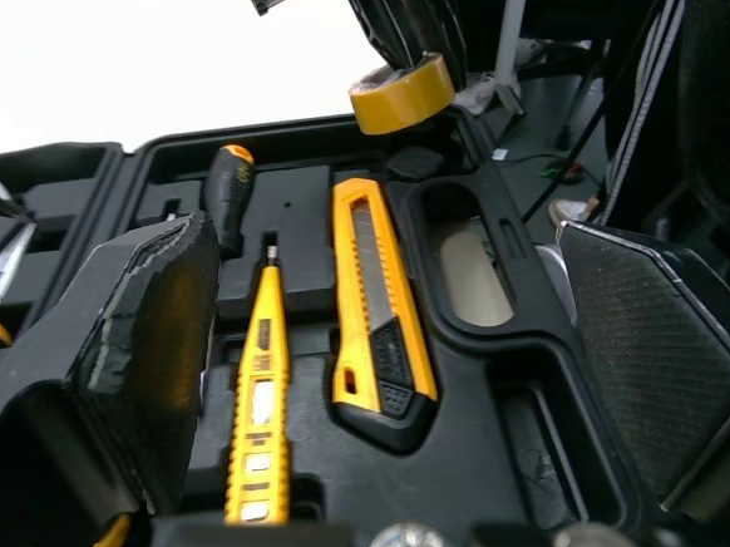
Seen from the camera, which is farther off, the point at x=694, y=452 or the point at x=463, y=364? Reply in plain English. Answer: The point at x=463, y=364.
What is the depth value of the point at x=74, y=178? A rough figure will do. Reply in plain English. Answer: It's roughly 0.28 metres from the lens.
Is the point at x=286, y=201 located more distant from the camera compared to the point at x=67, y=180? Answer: No.
